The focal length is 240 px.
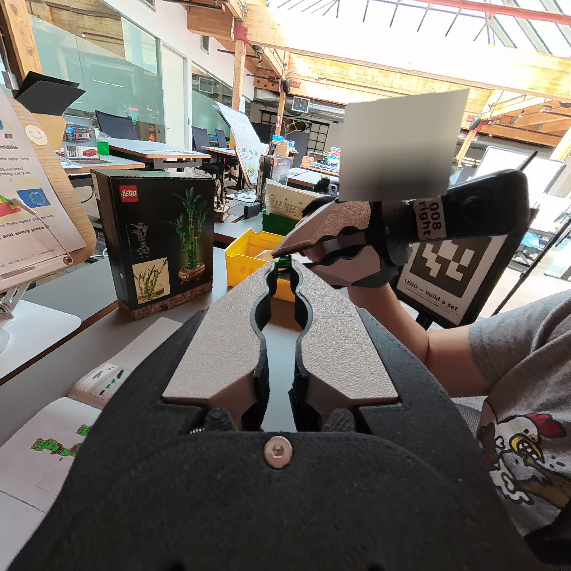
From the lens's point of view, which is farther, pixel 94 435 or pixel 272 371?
pixel 272 371

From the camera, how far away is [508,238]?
47.9 cm

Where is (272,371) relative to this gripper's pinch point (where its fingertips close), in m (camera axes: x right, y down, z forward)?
(-0.022, 0.168, 0.275)

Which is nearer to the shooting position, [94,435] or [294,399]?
[94,435]

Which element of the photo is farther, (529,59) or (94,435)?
(529,59)

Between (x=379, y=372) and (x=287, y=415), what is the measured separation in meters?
0.34

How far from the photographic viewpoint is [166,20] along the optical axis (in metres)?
4.78

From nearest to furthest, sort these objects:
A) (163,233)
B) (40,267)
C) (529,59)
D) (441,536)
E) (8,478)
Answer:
(441,536) → (8,478) → (40,267) → (163,233) → (529,59)

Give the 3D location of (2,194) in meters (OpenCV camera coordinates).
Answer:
(-0.361, -0.116, 0.306)

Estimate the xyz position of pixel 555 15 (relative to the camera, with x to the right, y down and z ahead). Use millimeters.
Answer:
(4168, -4168, 3699)

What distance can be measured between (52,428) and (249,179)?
1.26m

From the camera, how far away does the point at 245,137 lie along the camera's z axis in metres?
1.36

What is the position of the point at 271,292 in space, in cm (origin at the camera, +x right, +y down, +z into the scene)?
(-0.7, 0.4, 12.9)

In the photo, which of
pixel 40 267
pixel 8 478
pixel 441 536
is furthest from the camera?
pixel 40 267

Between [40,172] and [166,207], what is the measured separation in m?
0.16

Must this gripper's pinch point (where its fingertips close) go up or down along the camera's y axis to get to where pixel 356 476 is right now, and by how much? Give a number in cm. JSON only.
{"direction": "down", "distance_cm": 5.1}

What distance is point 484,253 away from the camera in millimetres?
522

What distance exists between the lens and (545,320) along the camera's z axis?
0.925 ft

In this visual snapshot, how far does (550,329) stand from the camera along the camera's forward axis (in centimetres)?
27.9

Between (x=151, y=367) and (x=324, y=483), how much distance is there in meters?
0.06

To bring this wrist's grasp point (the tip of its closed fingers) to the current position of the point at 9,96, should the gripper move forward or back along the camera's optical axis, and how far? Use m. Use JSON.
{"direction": "forward", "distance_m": 0.164}

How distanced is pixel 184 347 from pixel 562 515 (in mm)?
369

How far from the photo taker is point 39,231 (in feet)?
1.11

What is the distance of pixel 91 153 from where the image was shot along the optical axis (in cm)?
177.5

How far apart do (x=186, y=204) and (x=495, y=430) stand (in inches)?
22.82

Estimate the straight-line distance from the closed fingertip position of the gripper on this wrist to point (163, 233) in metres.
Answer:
0.37

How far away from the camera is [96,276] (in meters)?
0.57
